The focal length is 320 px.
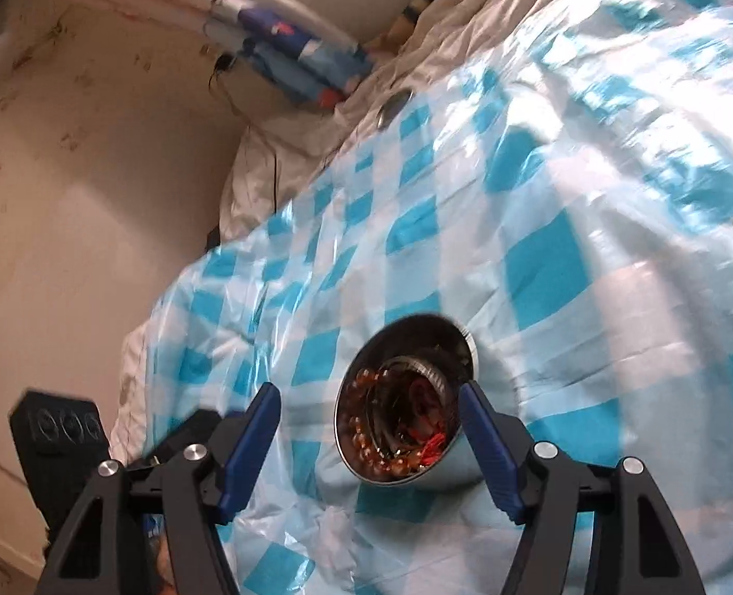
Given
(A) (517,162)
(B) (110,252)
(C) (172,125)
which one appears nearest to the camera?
(A) (517,162)

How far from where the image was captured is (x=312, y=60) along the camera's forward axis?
61.1cm

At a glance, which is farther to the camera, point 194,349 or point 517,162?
point 194,349

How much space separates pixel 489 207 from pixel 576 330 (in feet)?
0.405

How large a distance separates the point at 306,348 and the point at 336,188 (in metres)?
0.317

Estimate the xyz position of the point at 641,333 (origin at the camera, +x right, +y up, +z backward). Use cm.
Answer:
(11.4, -1.4, -9.6)

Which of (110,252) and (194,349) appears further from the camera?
(110,252)

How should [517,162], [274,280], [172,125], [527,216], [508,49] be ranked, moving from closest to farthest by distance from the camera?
[527,216], [517,162], [508,49], [274,280], [172,125]

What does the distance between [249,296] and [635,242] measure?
0.530 metres

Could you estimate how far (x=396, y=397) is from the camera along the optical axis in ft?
0.598

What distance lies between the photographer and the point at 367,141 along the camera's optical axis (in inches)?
20.64

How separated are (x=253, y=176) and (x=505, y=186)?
2.154ft

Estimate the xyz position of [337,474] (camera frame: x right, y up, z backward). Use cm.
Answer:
(-2.2, -13.1, -21.3)

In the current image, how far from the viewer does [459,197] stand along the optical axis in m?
0.255

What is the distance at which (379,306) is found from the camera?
0.272m

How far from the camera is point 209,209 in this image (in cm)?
92.9

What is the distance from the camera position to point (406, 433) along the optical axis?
17.6 cm

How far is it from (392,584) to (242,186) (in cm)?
79.0

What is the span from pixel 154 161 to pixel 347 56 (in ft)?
2.295

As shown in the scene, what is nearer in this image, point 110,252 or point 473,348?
point 473,348

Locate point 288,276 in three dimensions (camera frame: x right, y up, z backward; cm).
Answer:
(-12.3, 3.3, -50.1)

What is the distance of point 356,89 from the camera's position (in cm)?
66.2

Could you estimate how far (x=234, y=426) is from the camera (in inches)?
3.43
